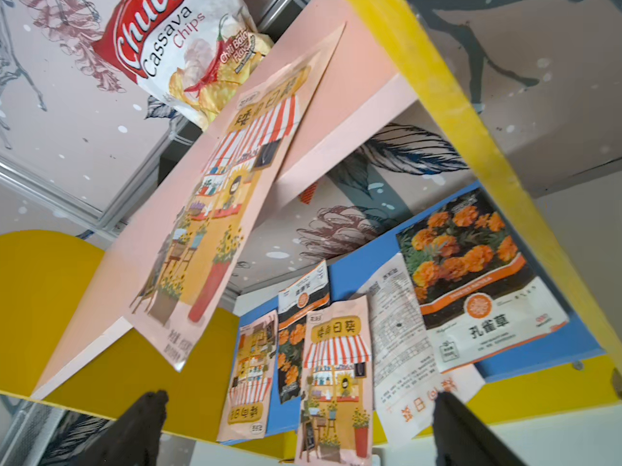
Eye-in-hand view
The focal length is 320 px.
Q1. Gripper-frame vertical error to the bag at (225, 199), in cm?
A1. It's 2.2 cm up.

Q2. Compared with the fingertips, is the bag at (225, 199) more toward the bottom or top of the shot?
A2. The bag at (225, 199) is nearer the top of the shot than the fingertips.

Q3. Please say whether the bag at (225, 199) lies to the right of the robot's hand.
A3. No

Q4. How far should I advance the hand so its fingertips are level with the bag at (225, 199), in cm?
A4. 9.6 cm more.

